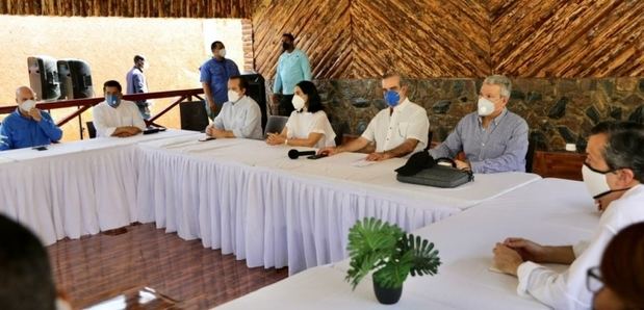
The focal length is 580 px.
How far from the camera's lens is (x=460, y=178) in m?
2.77

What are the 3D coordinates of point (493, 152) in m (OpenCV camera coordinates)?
(0.99, -0.02, 3.36)

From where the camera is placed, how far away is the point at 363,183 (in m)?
2.90

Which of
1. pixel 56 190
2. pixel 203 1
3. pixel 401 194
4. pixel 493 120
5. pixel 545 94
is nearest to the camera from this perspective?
pixel 401 194

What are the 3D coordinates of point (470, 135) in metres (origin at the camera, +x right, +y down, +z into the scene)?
(0.89, -0.12, 3.48)

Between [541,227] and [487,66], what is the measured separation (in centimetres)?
383

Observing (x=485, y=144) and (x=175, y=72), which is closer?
(x=485, y=144)

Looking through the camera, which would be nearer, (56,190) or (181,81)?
(56,190)

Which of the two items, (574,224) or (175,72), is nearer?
(574,224)

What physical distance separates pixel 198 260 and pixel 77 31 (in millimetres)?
8934

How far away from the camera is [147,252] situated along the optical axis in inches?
159

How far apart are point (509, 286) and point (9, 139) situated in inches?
165

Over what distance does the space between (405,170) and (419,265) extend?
132cm

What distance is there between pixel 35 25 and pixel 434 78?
8.16 meters

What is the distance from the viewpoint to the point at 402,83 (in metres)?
3.89

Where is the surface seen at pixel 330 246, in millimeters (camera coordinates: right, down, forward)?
(45, 494, 3158)

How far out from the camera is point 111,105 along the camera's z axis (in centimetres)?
509

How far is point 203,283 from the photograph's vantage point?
135 inches

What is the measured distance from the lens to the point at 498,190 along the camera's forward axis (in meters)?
2.67

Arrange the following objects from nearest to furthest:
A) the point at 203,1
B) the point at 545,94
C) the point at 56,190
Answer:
the point at 56,190, the point at 545,94, the point at 203,1

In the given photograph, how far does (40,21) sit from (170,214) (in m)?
8.32

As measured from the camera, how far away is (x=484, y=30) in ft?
18.7

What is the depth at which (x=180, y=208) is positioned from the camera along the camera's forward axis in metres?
4.24
